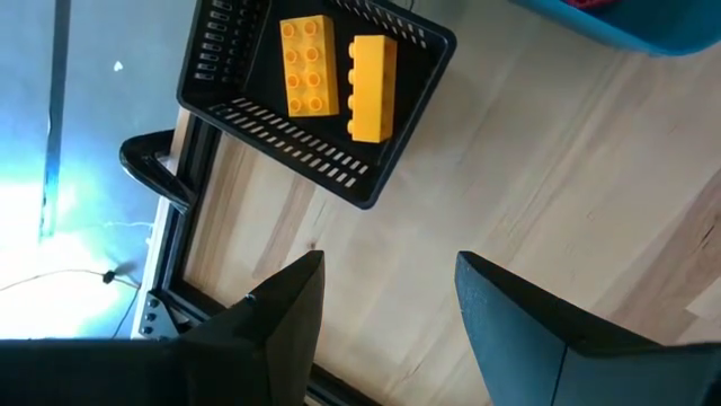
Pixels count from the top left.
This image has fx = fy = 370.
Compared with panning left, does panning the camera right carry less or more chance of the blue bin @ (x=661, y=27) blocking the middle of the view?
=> more
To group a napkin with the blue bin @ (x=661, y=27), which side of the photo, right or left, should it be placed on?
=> right
